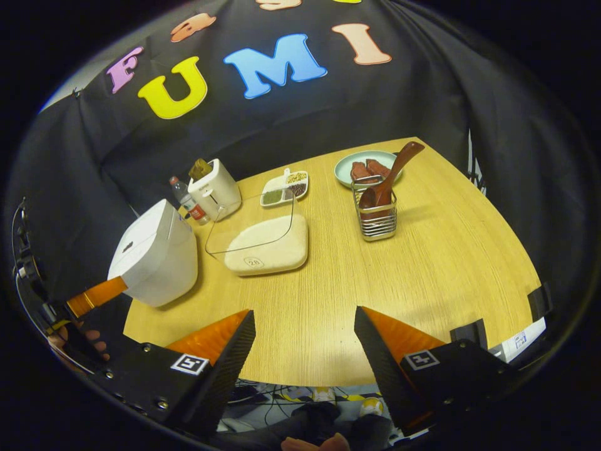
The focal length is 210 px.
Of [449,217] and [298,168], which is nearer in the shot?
[449,217]

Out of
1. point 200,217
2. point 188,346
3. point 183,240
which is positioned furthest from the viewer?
point 200,217

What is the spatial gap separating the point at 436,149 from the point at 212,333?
947 millimetres

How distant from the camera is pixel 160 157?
0.72 m

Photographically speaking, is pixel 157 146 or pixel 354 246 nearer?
pixel 354 246

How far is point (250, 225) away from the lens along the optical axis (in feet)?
1.65

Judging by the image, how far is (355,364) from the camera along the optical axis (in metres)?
0.22

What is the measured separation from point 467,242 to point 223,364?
414mm

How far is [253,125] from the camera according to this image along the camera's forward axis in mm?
697

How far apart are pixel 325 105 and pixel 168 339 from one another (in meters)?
1.00

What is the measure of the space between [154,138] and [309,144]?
71.2cm

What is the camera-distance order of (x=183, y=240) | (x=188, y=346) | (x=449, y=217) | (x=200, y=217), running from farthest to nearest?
(x=200, y=217)
(x=183, y=240)
(x=449, y=217)
(x=188, y=346)

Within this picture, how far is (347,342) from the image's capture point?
256 mm

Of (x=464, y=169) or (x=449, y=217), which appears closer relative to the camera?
(x=449, y=217)

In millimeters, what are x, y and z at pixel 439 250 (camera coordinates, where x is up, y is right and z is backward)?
(-51, 252, -301)

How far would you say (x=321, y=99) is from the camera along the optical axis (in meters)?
0.62

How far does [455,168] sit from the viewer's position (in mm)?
416

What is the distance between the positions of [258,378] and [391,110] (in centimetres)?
98.5

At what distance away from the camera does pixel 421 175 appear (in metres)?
0.45

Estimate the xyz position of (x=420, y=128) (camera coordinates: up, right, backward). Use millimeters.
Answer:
(450, 485, -621)

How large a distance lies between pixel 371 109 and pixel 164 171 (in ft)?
3.16

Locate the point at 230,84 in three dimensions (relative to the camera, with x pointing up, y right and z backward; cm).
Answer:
(62.2, -27.0, -56.1)

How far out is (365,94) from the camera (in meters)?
0.58
